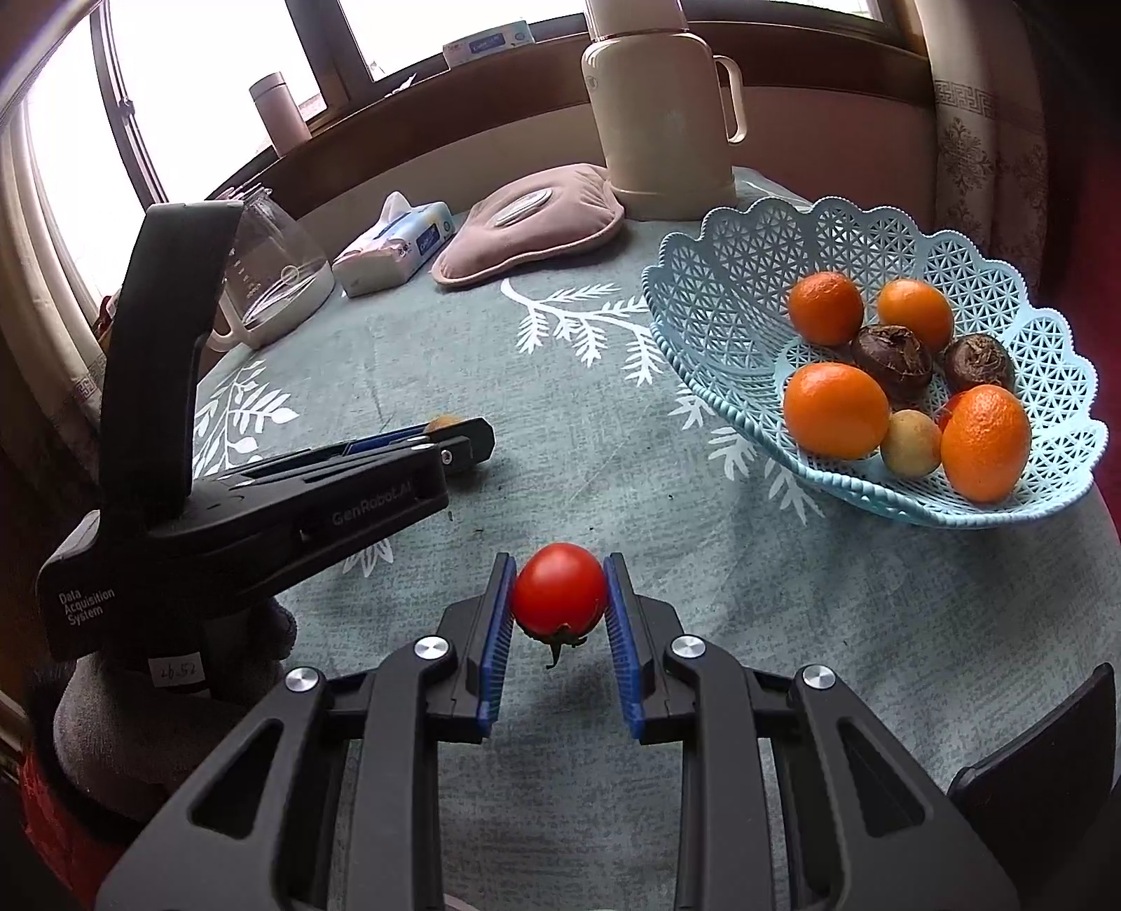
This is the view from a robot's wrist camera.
### Tell me how wide the red cherry tomato near x=558, y=586 is.
[A] 0.027 m
[B] 0.014 m
[C] 0.008 m
[D] 0.050 m
A

### Please identify which of the small yellow fruit near x=911, y=442 and the light blue lattice basket near x=727, y=279 is nearest the camera.
[A] the light blue lattice basket
[B] the small yellow fruit
B

### What's the distance from my viewpoint to the red cherry tomato near x=558, y=586?
[A] 0.048 m
[B] 0.103 m
[C] 0.023 m
[D] 0.219 m
B

